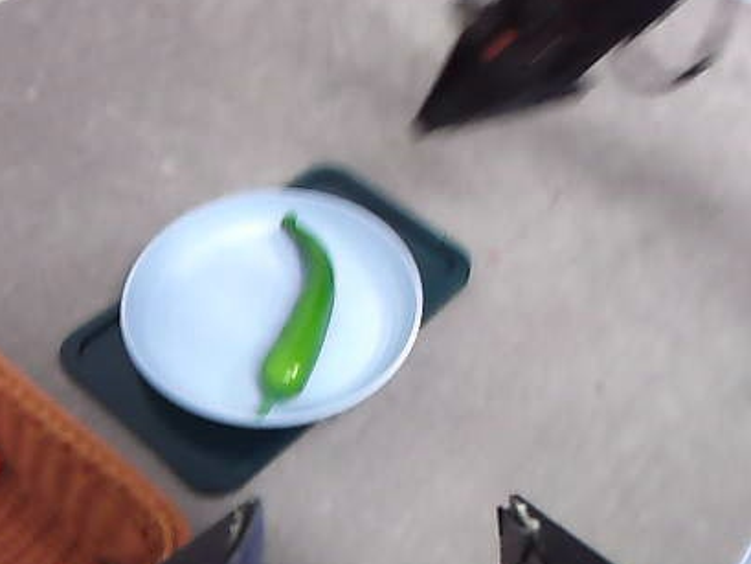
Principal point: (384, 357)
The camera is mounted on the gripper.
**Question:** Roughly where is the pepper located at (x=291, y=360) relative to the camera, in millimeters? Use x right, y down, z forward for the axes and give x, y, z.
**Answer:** (-62, 2, 547)

